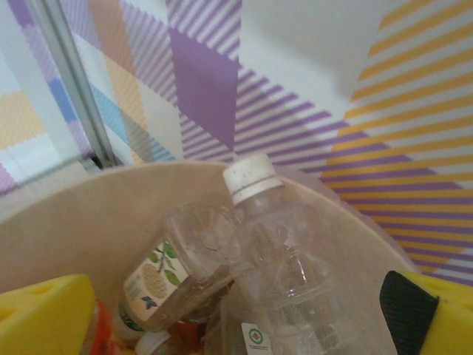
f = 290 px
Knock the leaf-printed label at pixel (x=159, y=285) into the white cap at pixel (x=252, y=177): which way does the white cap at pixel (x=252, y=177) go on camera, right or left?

Right

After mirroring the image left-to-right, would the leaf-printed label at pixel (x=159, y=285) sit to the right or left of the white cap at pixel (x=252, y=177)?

Right

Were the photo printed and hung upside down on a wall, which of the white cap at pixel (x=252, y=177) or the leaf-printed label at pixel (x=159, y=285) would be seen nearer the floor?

The white cap

